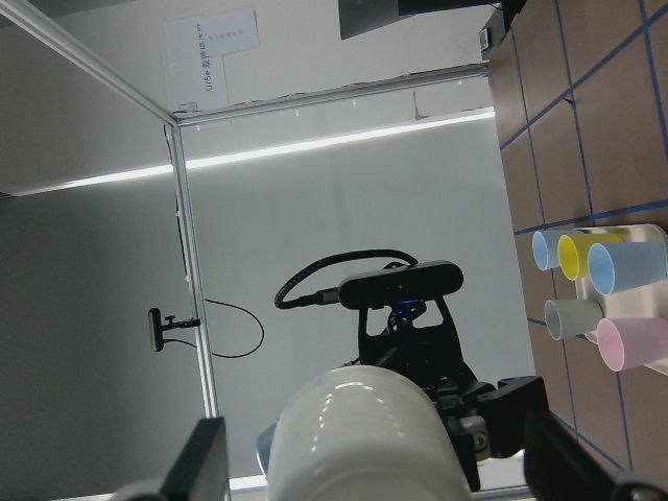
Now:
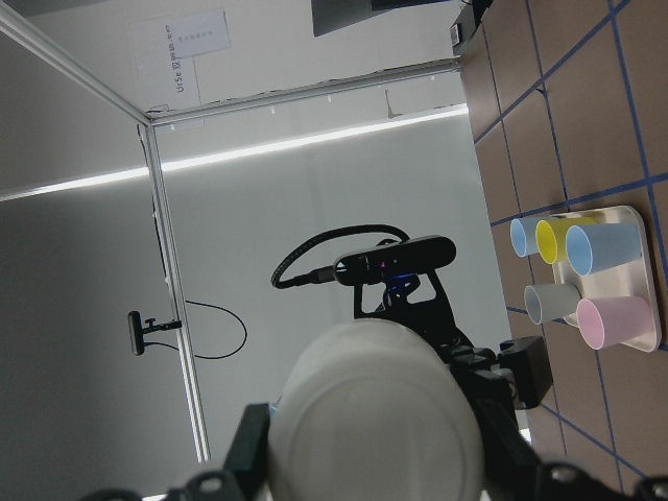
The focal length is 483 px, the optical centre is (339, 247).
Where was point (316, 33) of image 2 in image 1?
[343, 36]
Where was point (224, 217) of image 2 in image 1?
[247, 216]
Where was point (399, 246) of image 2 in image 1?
[405, 272]
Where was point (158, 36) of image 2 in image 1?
[188, 35]
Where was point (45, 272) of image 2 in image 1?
[72, 264]
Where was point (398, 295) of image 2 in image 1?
[404, 319]
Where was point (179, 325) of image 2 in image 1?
[197, 323]
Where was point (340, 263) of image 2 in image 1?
[345, 287]
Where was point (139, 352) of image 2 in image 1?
[158, 348]
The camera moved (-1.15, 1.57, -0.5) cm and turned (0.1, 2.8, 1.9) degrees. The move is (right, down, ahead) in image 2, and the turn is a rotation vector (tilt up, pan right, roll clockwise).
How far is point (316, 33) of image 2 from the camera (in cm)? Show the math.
Match in image 1: (343, 36)
Lens distortion: small
Without the rotation = (343, 36) rotated by (-0.1, -2.8, -1.9) degrees = (312, 37)
Disparity in x = 312 - 316 = -4 px, too small to triangulate
Depth by eye ≈ 131.1 cm
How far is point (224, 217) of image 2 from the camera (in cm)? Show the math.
Match in image 1: (247, 216)
Lens distortion: small
Without the rotation = (247, 216) rotated by (-0.1, -2.8, -1.9) degrees = (221, 220)
Disparity in x = 221 - 224 = -3 px, too small to triangulate
Depth by eye ≈ 234.8 cm
